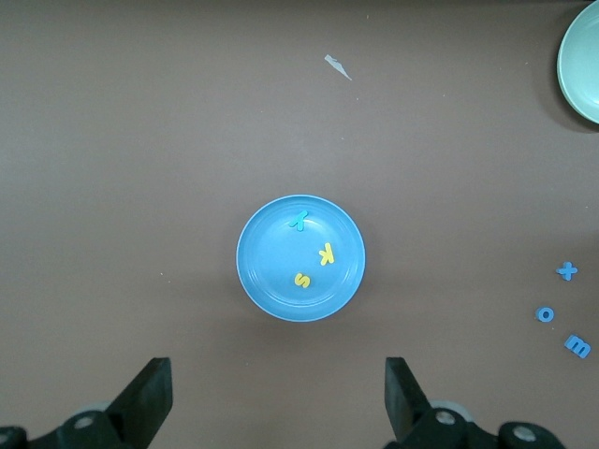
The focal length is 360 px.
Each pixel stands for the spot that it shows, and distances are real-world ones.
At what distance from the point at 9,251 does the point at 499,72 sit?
830mm

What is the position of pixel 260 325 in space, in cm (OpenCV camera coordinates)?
(-6.8, 15.7, 58.9)

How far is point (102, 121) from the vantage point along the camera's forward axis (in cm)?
56.6

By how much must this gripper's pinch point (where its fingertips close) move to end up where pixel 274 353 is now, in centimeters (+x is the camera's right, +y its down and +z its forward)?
(-3.5, 14.2, 42.8)

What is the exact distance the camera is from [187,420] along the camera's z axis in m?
0.599

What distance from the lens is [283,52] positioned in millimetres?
560

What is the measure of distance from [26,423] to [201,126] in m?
0.567

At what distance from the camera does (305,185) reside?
57.5 cm

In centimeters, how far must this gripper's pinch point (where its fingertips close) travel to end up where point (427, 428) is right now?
7.8

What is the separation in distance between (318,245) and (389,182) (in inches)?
5.91

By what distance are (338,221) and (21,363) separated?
0.568 metres

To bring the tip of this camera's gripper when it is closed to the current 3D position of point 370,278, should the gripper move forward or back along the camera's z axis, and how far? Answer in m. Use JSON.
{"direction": "forward", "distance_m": 0.420}

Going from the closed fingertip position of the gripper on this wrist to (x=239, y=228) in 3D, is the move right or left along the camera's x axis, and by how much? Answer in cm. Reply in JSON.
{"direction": "left", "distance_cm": 9.0}

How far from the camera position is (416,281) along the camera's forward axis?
23.04 inches

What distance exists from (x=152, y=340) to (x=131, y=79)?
1.375ft

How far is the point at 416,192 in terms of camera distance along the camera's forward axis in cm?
57.6

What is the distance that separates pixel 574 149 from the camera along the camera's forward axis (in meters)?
0.573

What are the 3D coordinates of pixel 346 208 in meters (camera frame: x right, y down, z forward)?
(0.070, -0.032, 0.577)

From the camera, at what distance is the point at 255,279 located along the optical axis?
57.0cm

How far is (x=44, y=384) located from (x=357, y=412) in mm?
520

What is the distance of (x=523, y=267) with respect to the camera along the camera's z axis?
585 mm

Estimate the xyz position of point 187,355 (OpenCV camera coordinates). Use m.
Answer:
(-0.188, 0.209, 0.592)
